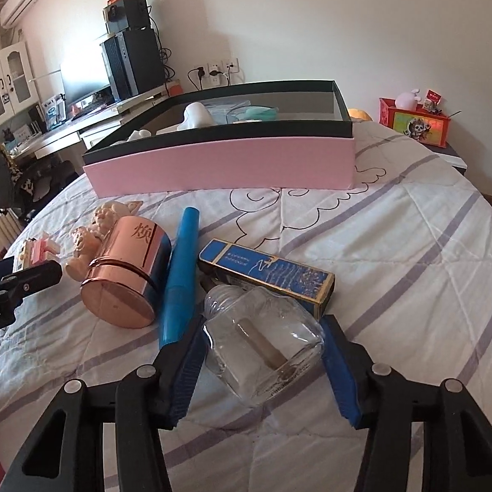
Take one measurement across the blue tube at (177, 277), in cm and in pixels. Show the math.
Physical size ≈ 1.5 cm
Edge pixels: (168, 276), (195, 280)
Size in the image = √((195 - 168)² + (280 - 276)²) = 27 px
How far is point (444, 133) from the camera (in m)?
0.90
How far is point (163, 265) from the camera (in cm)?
14.3
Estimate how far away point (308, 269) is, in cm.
13.2
